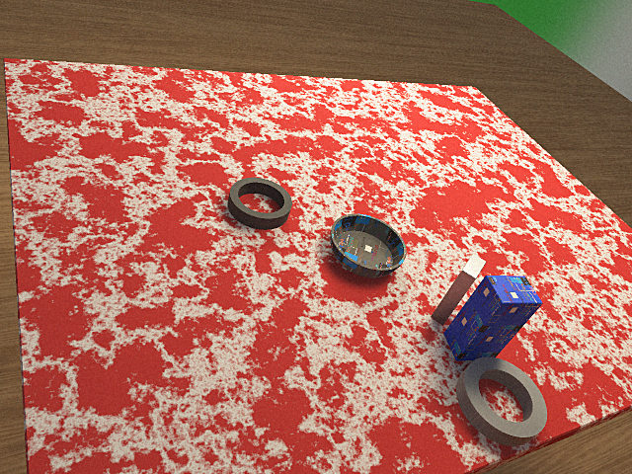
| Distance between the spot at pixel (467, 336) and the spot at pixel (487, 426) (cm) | 11.8 |
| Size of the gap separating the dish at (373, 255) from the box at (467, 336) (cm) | 11.6 |
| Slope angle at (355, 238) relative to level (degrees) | 0 |
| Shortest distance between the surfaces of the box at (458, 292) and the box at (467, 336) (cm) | 1.5 |
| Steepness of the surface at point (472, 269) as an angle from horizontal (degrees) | 1 |
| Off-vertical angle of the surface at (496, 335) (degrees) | 0 |
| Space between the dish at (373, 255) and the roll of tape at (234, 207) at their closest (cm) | 7.2 |
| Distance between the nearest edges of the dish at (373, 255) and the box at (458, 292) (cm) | 8.0 |
